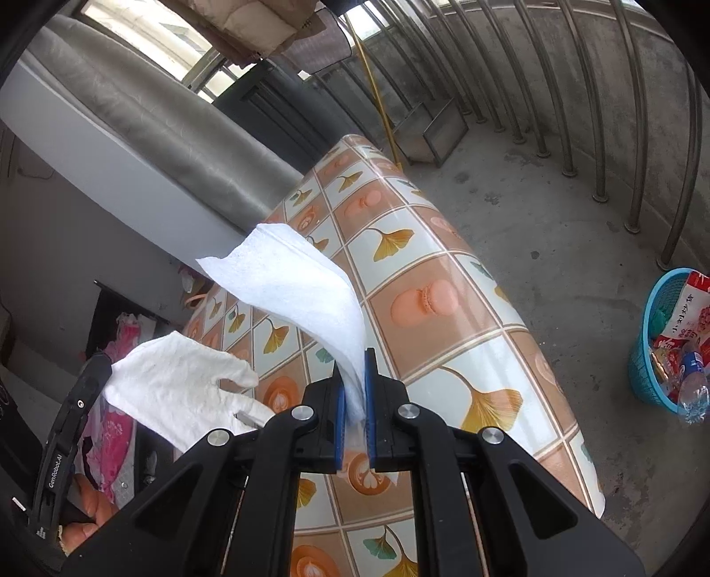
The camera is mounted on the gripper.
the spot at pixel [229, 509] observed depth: 1.9 inches
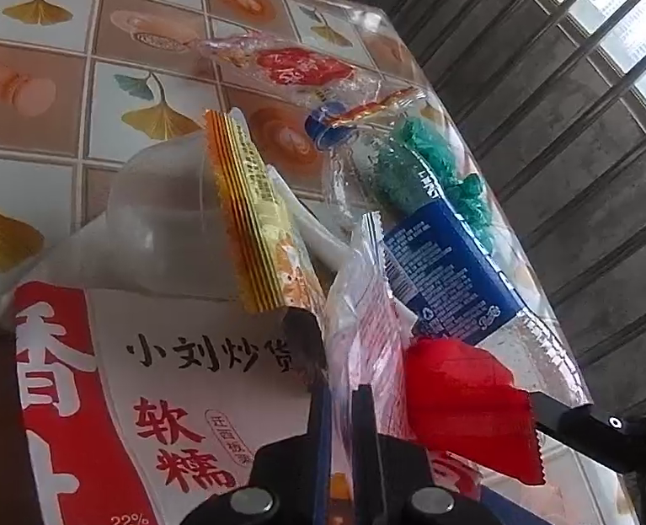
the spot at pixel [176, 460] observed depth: 5.8 inches
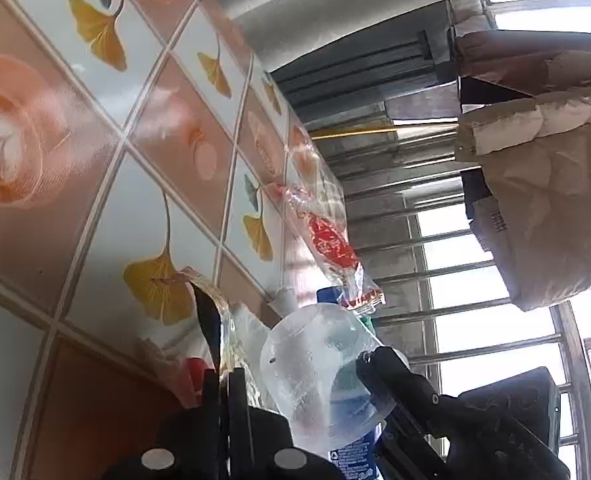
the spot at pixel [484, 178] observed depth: 34.7 inches
